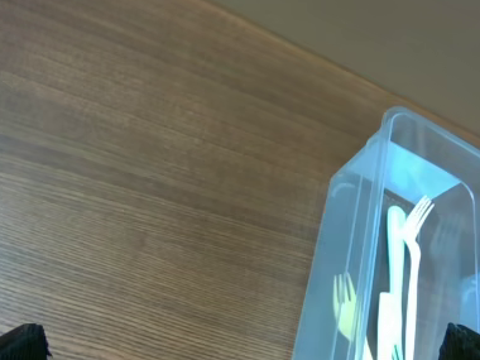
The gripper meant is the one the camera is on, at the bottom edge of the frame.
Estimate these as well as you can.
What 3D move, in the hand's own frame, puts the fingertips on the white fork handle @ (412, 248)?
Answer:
right by 16.2 cm, down by 14.5 cm, forward by 26.7 cm
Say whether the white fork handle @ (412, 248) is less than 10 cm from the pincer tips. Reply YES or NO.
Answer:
NO
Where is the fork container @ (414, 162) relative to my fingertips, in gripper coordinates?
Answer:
right by 15.4 cm, down by 6.1 cm, forward by 27.9 cm
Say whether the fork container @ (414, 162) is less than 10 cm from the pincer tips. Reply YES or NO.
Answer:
NO
